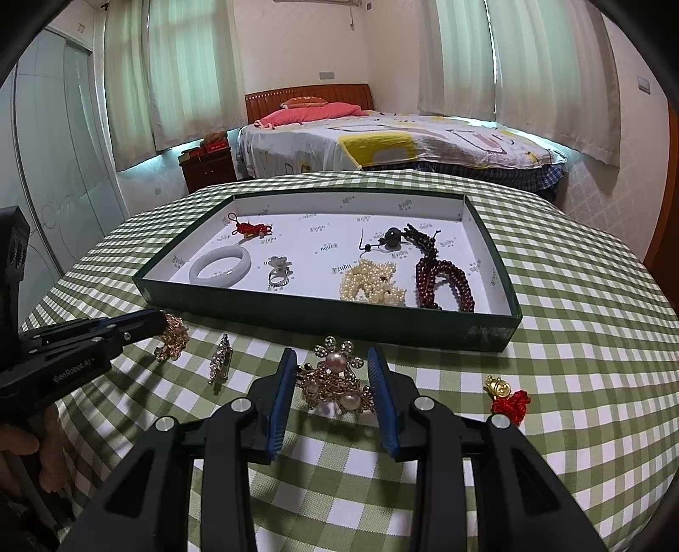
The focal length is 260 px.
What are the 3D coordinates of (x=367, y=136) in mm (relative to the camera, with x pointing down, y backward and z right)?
(-386, -564, 90)

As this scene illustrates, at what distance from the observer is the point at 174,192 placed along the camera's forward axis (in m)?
2.107

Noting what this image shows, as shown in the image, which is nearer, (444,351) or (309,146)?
(444,351)

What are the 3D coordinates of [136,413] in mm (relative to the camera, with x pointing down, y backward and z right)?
(88, -132, -141)

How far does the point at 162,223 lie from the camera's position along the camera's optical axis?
435 millimetres

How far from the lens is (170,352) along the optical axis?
0.573ft

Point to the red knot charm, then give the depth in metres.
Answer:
[509, 399], 0.113 metres

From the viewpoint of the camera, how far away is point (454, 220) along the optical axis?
29.3cm

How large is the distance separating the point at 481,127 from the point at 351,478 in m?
1.746

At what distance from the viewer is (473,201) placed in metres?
0.342

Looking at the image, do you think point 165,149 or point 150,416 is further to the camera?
point 165,149

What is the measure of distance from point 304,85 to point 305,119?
759 mm

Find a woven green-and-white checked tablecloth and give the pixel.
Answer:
(573, 340)

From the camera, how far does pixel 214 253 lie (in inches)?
10.71

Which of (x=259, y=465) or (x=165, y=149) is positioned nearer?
(x=259, y=465)

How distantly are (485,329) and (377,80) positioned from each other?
3036 millimetres

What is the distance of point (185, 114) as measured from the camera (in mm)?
1683

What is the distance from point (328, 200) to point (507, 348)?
271 mm

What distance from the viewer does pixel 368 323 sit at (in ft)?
0.516
